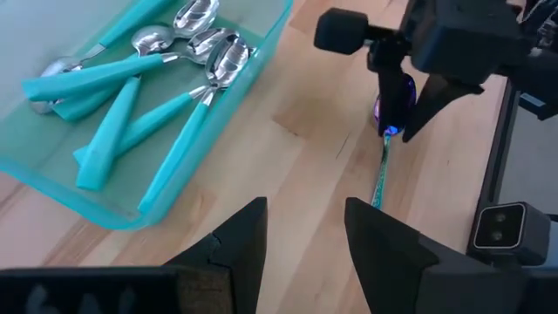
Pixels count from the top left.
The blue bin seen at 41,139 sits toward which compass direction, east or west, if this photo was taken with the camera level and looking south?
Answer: East
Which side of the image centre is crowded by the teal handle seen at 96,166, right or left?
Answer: Left
